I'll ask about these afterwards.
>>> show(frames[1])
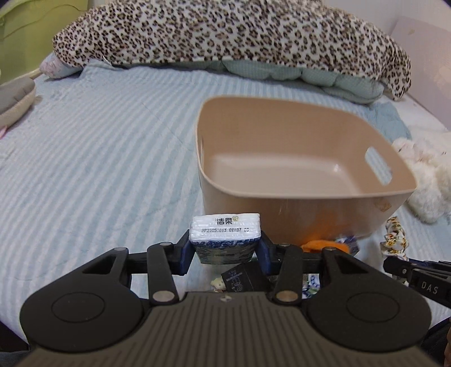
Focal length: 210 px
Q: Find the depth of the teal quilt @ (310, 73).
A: About 68.8 cm
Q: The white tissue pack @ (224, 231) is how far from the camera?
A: About 12.7 cm
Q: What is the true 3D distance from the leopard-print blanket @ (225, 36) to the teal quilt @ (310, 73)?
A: About 35.0 cm
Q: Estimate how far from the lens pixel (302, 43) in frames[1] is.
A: About 56.0 cm
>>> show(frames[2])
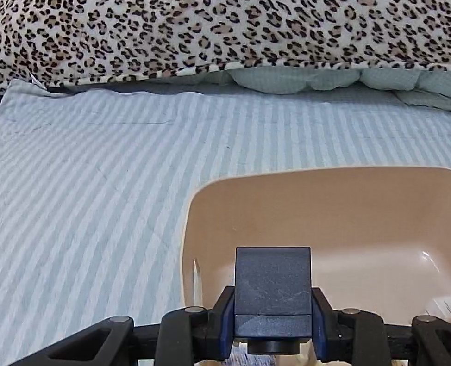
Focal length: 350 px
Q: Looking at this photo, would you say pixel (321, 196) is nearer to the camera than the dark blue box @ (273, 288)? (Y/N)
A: N
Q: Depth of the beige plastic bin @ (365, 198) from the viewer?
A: About 33.4 cm
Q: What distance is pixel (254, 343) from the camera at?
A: About 12.1 cm
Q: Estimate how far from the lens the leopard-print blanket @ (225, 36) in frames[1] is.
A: About 58.0 cm
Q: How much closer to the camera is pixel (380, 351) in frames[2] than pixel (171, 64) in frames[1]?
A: 59.6 cm
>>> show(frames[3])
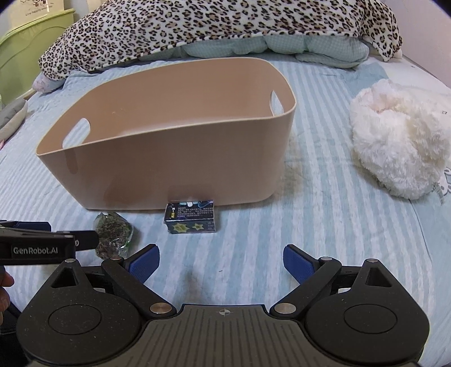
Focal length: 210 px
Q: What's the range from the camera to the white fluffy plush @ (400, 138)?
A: About 19.4 cm
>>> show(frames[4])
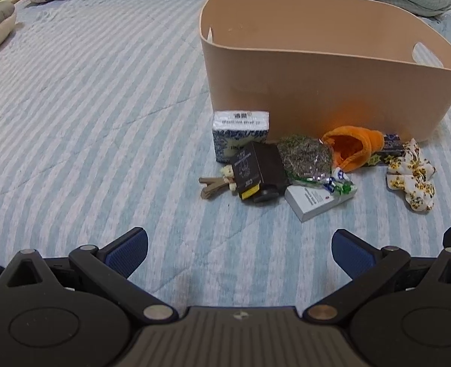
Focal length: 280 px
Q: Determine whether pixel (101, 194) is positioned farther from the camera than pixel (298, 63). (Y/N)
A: Y
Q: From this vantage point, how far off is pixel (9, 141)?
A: About 29.5 cm
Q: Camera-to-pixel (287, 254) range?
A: About 22.2 cm
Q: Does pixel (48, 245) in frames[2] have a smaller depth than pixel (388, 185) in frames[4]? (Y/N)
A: N
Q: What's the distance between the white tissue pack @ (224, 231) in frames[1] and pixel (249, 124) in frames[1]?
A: About 24.5 cm
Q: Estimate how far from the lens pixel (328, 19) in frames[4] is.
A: About 33.6 cm
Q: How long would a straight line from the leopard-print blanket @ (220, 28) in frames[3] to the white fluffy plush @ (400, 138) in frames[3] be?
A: About 62.3 cm
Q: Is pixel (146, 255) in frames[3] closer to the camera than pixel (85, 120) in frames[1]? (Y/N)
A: Y
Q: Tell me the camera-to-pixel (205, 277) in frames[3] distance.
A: About 19.5 cm
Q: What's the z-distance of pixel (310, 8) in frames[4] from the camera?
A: About 32.7 cm
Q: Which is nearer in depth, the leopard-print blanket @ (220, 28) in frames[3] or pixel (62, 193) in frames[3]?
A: Pixel (62, 193) in frames[3]
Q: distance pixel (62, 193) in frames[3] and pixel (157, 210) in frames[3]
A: About 19.2 cm
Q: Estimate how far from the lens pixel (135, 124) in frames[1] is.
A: About 40.3 cm
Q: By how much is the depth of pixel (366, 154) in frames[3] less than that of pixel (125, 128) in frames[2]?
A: 40.2 cm
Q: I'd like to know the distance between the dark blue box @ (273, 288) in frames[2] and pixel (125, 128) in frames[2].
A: About 55.2 cm
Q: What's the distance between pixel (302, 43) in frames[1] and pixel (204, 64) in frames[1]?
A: About 35.3 cm
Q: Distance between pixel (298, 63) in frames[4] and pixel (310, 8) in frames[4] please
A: About 20.9 cm
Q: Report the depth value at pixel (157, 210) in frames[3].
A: About 24.5 cm
